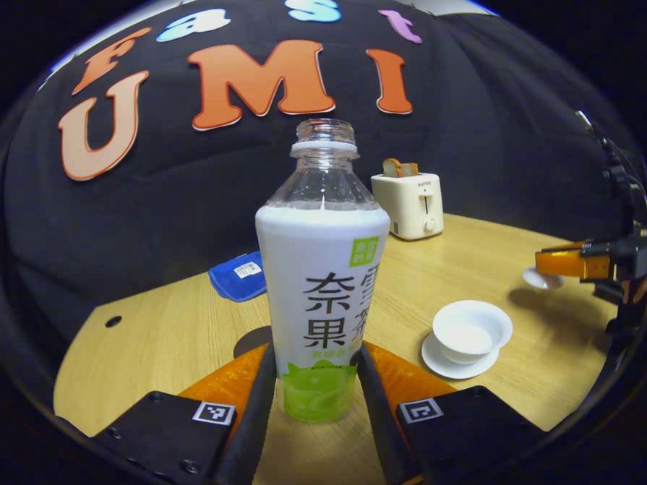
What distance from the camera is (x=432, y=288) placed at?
0.335 meters

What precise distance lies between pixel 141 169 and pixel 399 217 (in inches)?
25.33

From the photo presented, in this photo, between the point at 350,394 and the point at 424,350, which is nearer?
the point at 350,394

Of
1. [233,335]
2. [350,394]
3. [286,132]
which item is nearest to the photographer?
[350,394]

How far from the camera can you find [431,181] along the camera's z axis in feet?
1.589

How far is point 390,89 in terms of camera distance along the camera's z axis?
0.502 m

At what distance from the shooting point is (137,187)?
0.412 m

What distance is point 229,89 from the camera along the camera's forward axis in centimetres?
40.6

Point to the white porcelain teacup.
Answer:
[471, 331]

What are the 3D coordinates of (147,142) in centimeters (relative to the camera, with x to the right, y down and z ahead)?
(-41.9, -28.1, 38.4)

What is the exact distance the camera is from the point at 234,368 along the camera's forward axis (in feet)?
0.332

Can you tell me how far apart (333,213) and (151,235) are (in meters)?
0.562

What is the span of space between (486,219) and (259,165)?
0.716m

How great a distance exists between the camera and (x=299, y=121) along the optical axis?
0.494 m

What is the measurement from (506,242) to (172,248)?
0.826 metres

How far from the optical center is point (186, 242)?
1.643 feet

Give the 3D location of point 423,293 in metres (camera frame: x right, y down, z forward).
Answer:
(0.156, 0.089, 0.327)

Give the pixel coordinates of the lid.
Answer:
[540,278]

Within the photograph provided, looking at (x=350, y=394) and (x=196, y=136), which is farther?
(x=196, y=136)
